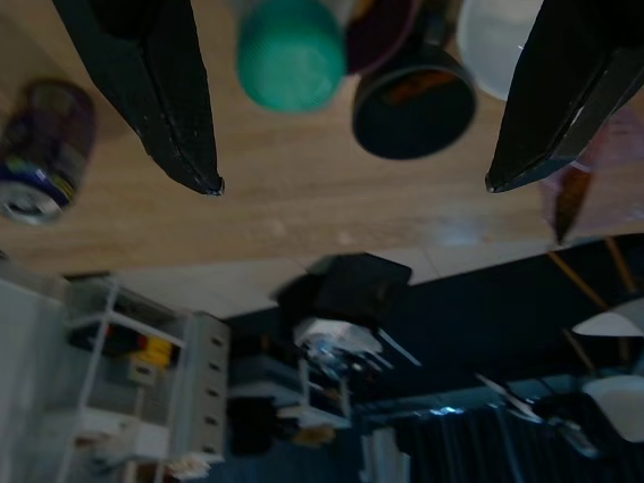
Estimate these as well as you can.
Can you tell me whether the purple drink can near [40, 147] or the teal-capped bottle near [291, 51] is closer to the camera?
That's the teal-capped bottle.
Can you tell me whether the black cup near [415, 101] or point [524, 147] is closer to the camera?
That's point [524, 147].
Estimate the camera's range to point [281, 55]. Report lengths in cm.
It's about 12 cm away.
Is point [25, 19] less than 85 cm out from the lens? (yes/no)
yes
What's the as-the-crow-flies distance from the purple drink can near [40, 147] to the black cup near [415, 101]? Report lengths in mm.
It comes to 311 mm.
